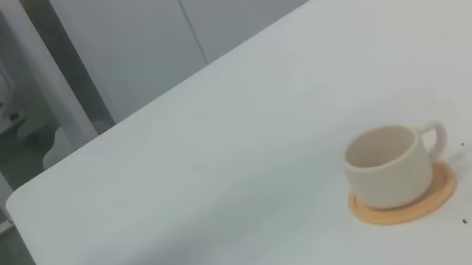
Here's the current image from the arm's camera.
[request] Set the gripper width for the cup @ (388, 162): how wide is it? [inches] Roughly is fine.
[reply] Roughly 2 in
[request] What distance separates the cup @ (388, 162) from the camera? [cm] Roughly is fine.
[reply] Roughly 46 cm
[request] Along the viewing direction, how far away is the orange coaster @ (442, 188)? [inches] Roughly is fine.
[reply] Roughly 19 in
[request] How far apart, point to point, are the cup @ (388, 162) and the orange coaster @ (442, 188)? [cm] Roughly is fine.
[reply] Roughly 5 cm
